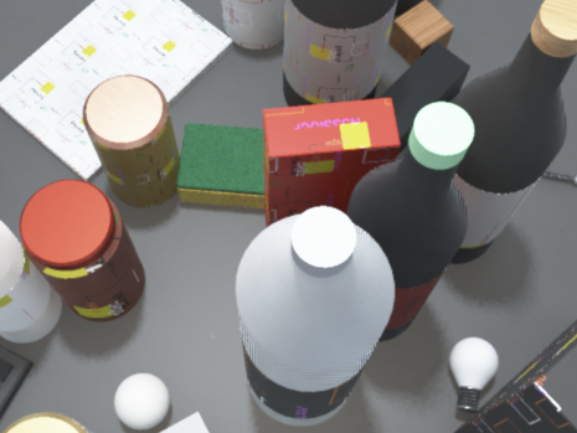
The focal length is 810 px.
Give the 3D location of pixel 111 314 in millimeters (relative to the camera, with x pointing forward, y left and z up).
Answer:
(655, 145, -80)

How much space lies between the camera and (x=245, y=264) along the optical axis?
1.458ft

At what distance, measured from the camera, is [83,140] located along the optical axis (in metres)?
0.726

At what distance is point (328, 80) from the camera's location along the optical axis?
67.2 cm

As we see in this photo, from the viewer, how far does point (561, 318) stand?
0.686 m

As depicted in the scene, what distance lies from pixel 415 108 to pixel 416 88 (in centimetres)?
2.0

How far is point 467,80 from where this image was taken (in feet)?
2.533

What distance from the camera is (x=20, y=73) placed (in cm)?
75.2

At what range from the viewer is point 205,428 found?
61.8cm

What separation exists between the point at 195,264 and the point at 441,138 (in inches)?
13.32

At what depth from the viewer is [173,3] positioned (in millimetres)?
785

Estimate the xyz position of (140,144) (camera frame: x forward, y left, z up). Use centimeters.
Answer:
(60.6, 11.1, 5.4)

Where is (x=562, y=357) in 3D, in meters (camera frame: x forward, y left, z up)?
(0.454, -0.152, -0.078)

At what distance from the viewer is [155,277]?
27.21 inches
